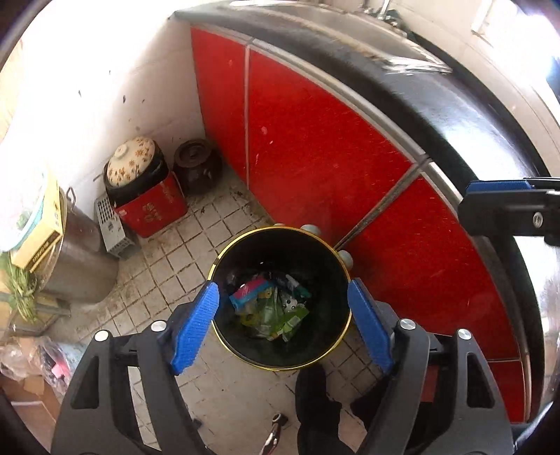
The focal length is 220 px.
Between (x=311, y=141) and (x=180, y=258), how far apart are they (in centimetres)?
72.0

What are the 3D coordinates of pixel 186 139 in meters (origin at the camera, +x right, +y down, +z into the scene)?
(-0.436, -0.408, 0.862)

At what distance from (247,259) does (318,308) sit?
0.202 meters

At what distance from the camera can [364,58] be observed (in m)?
0.183

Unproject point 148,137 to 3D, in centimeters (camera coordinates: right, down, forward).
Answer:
(-55.2, -37.9, 72.0)

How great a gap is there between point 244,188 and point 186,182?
0.909 feet

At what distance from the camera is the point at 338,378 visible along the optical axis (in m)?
0.681

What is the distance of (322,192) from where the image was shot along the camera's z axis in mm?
425

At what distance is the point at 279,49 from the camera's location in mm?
252

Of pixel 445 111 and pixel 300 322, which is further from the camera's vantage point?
pixel 300 322

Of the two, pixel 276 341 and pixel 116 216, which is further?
pixel 116 216

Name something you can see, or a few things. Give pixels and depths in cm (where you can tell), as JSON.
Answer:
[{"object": "dark jar", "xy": [198, 167], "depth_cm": 78.6}, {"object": "steel drum", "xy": [77, 256]}, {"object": "dark counter", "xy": [455, 116]}, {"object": "floral-lidded pot", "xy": [132, 163], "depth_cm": 58.5}]

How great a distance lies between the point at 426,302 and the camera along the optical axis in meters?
0.306

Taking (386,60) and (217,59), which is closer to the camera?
(386,60)

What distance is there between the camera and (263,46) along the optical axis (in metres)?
0.274

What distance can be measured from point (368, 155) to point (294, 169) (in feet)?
0.714

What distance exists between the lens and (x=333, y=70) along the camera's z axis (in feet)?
0.629

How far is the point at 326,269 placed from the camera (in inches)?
16.35
